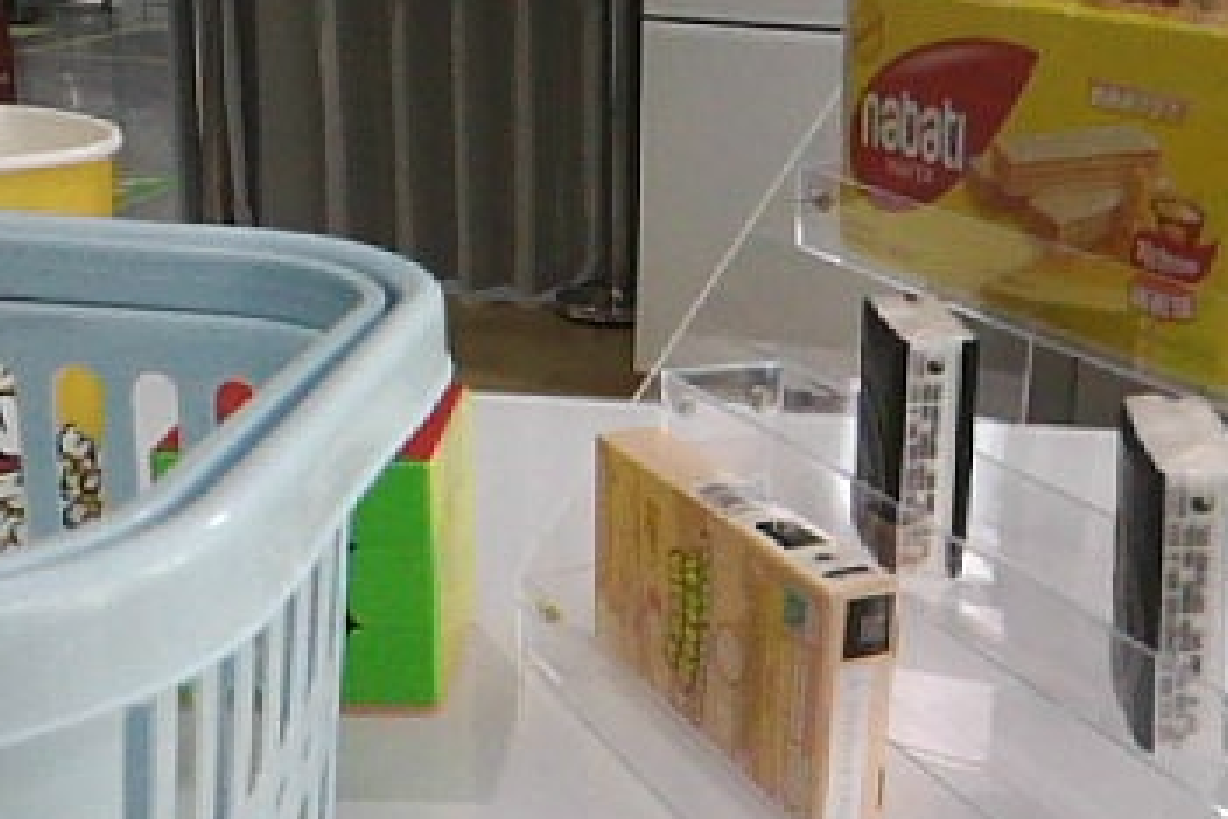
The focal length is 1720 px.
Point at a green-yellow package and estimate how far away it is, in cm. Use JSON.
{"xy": [407, 565], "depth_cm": 56.3}
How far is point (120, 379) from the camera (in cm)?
40.2
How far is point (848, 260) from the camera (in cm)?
60.2
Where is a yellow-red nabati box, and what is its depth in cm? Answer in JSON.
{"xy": [1114, 166], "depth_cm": 47.9}
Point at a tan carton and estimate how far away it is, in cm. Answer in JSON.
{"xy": [750, 635], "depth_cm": 51.4}
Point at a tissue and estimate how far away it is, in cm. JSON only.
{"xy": [1184, 579], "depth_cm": 39.8}
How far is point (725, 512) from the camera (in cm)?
52.3
